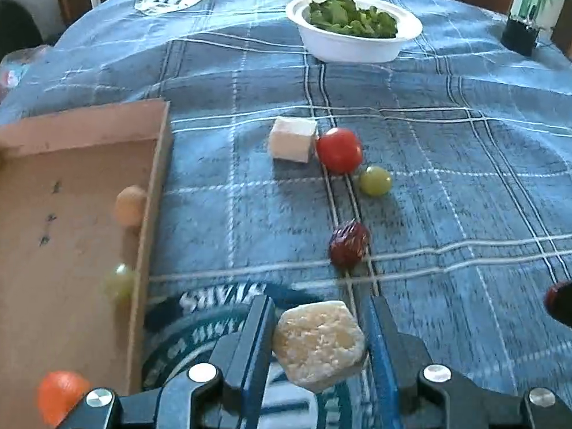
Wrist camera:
* **depth to the shallow cardboard tray (metres):** 0.209
* **distance between the pale hexagonal chunk at (319, 343) and the green grape at (376, 179) (metres):** 0.150
* **the red fruit at (338, 145) breadth (metres):** 0.031
* **line length the red fruit at (338, 145) to the shallow cardboard tray at (27, 207) (metres):** 0.247
